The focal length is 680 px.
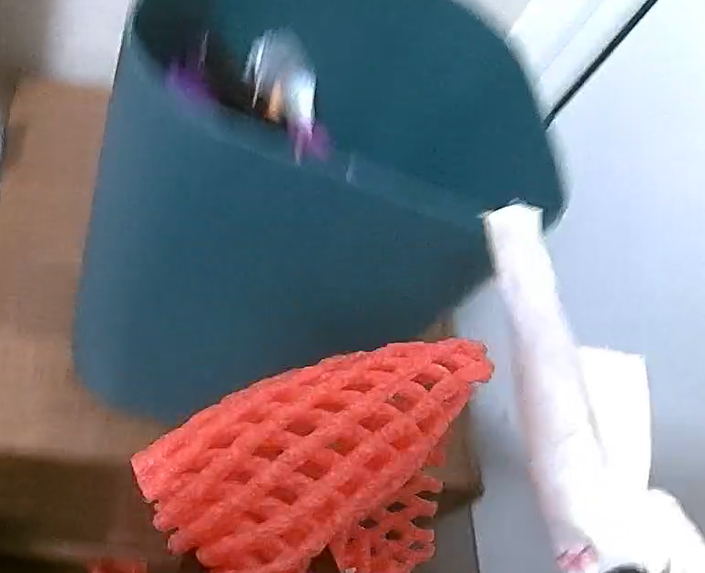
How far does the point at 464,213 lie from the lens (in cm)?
27.3

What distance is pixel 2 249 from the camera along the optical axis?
455 millimetres

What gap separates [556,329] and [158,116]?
17.0 centimetres

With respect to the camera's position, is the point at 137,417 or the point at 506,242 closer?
the point at 506,242

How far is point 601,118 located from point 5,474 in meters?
0.604

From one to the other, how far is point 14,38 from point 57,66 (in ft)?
0.180

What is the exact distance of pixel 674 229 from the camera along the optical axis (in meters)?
0.528

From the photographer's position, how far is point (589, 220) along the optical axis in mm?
624

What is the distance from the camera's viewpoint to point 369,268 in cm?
29.4

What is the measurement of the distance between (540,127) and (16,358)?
360 mm

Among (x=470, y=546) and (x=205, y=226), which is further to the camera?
(x=470, y=546)

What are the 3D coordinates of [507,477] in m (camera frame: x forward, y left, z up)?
(0.665, -0.164, -0.192)

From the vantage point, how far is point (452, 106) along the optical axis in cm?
44.0

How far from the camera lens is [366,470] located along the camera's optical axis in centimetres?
11.8

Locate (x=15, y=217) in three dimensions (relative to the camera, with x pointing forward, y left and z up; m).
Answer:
(0.476, 0.257, 0.060)

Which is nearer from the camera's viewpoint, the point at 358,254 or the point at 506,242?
the point at 506,242

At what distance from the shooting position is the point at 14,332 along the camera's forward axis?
42.1 cm
